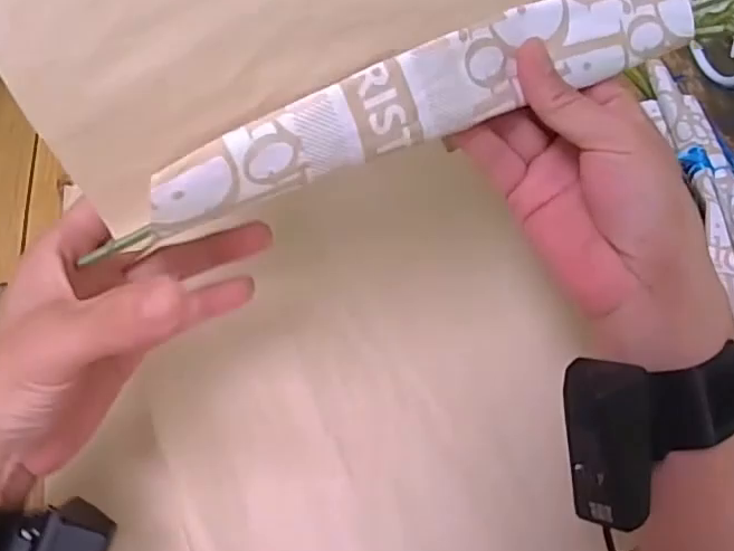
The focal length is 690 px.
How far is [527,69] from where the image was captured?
0.273 m

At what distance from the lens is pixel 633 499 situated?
251mm

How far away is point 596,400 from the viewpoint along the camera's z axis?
23.1 centimetres

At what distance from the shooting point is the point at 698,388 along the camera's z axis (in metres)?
0.248

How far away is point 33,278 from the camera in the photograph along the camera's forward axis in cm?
25.3

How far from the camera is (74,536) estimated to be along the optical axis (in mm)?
259

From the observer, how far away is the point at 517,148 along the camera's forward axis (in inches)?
12.04

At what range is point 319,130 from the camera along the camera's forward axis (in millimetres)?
252

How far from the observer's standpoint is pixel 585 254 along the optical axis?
0.273 meters
